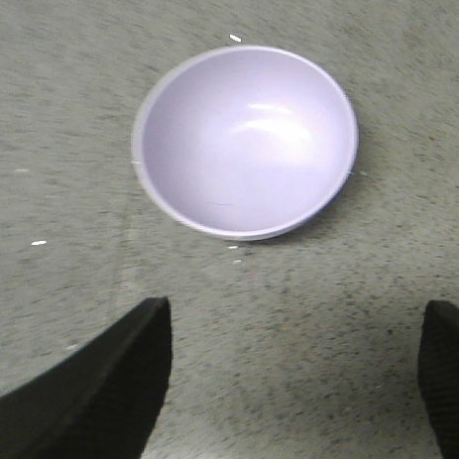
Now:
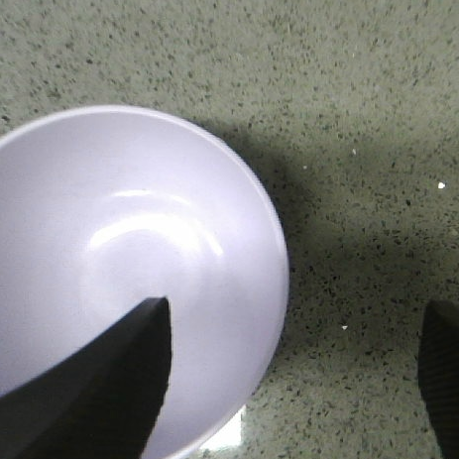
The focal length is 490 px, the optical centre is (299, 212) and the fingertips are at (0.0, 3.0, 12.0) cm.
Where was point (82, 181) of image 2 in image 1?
[239, 96]
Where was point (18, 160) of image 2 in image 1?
[207, 72]
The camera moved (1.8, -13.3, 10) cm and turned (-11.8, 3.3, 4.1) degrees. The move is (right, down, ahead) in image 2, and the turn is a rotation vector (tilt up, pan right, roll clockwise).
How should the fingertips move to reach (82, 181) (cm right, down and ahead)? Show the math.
Match in image 1: (239, 96)
Lens distortion: small
Corrected for the turn = (239, 96) rotated by (11.8, -3.3, -4.1) degrees = (192, -13)
Parallax in y = -13 - 181 = -194 px
Pixels from centre = -13 - 212 = -225 px
Depth = (focal length × move down - pixels from centre × move ahead) / parallax = (490 × (-13.3) - (-225) × 10) / (-194) = (-6517 - (-2250)) / (-194) = -4267 / (-194) = 22.0 cm
Right of the camera = (x - centre x) × depth / focal length = (82 - 299) × 22.0 / 490 = -9.7 cm
Down from the camera = (y - centre y) × depth / focal length = (181 - 212) × 22.0 / 490 = -1.4 cm
Offset = (right, down, depth) - fingertips = (-9.7, -1.4, 22.0) - (0.0, 3.0, 12.0) = (-9.7, -4.4, 10.0) cm
Would the fingertips close on that exact spot? no
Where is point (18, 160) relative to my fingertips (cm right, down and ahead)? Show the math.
Match in image 1: (207, 72)
Lens distortion: small
Corrected for the turn = (207, 72) rotated by (11.8, -3.3, -4.1) degrees = (153, -40)
Parallax in y = -40 - 160 = -200 px
Pixels from centre = -40 - 212 = -252 px
Depth = (focal length × move down - pixels from centre × move ahead) / parallax = (490 × (-13.3) - (-252) × 10) / (-200) = (-6517 - (-2520)) / (-200) = -3997 / (-200) = 20.0 cm
Right of the camera = (x - centre x) × depth / focal length = (18 - 299) × 20.0 / 490 = -11.5 cm
Down from the camera = (y - centre y) × depth / focal length = (160 - 212) × 20.0 / 490 = -2.1 cm
Offset = (right, down, depth) - fingertips = (-11.5, -2.1, 20.0) - (0.0, 3.0, 12.0) = (-11.5, -5.1, 8.0) cm
Would the fingertips close on that exact spot? no
